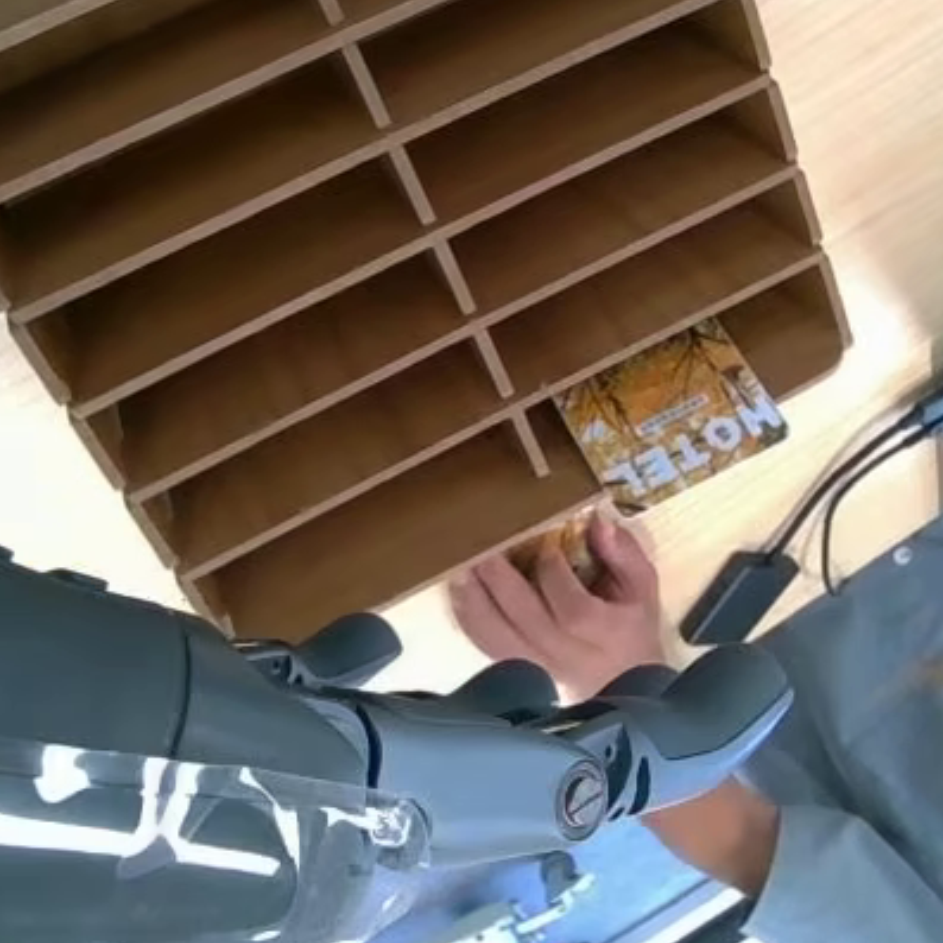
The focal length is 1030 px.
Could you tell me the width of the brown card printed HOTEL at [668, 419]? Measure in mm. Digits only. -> 56
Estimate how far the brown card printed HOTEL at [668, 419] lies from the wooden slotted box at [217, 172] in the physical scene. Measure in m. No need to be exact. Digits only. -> 0.14
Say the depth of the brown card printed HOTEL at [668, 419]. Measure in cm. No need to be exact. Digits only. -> 30
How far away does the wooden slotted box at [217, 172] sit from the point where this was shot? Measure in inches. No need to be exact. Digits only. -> 10
